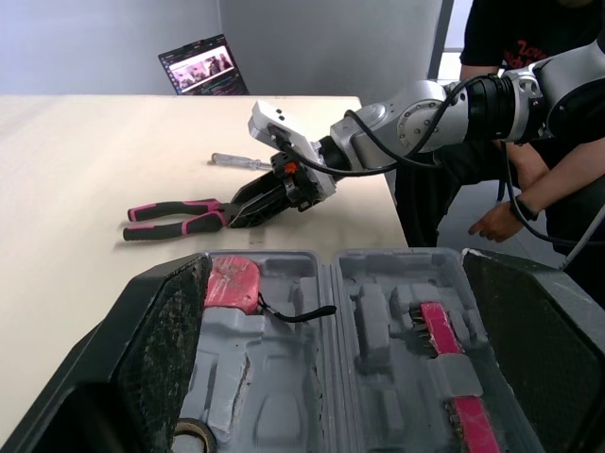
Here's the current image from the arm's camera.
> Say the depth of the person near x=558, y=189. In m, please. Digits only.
0.769
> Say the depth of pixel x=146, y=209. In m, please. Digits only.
0.392
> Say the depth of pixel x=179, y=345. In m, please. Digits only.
0.075
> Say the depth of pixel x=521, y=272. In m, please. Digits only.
0.076
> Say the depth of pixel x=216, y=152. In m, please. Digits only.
0.507
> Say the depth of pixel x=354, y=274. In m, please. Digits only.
0.319
